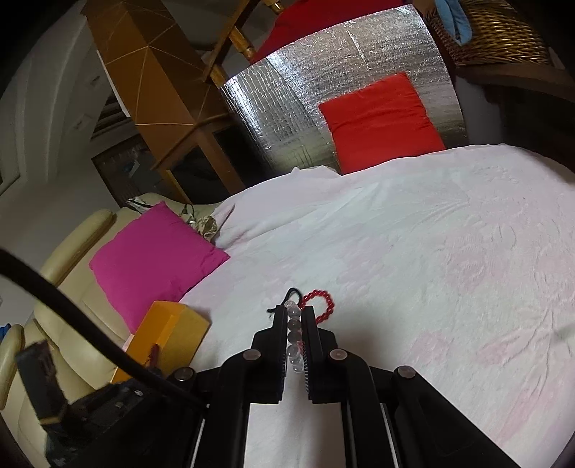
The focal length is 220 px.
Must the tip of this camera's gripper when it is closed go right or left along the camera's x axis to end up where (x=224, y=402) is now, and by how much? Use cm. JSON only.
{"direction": "left", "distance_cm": 2.1}

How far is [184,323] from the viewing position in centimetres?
34.0

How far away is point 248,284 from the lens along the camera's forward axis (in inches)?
17.24

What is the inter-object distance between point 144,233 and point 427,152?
3.144 ft

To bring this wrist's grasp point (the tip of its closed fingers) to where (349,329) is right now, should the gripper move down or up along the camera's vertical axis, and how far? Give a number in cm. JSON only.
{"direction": "down", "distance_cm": 5.5}

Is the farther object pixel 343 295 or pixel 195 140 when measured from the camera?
pixel 195 140

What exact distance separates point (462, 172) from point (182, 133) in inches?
41.87

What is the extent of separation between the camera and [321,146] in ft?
3.05

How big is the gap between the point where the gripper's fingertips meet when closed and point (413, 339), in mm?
151

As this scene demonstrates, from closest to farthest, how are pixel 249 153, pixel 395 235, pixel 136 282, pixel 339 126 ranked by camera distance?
1. pixel 395 235
2. pixel 136 282
3. pixel 339 126
4. pixel 249 153

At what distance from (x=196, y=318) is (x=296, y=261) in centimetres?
21.3

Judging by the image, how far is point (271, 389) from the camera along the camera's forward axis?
6.9cm

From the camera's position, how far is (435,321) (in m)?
0.19

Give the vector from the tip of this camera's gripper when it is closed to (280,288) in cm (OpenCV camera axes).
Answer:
(-1.9, 2.4, 25.0)

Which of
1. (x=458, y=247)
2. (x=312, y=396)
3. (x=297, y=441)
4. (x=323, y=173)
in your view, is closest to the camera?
(x=312, y=396)

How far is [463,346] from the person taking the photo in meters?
0.15

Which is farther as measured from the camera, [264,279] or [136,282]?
[136,282]

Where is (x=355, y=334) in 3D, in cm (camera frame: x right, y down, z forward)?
(7.6, 9.4, 23.9)

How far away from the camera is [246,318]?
0.36 m

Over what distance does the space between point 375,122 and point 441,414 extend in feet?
2.73

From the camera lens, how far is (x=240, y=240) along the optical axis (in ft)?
2.23

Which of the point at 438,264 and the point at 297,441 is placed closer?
the point at 297,441

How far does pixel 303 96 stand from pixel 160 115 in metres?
0.69

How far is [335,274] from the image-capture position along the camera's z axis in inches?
13.30

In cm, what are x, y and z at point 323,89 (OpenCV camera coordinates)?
(13.7, -68.7, 73.3)

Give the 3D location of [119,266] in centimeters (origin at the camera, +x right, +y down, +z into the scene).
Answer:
(-51.4, 3.9, 51.9)

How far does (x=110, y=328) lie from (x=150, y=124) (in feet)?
3.18
